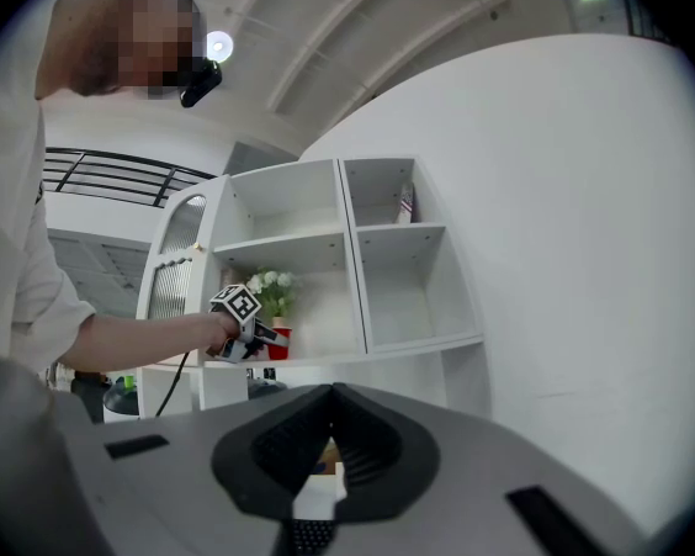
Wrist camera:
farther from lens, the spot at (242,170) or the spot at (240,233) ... The spot at (242,170).
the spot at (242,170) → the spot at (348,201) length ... 3599 mm.
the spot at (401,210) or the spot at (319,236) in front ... The spot at (319,236).
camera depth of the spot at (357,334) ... 386 mm.
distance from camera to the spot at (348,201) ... 514 mm.
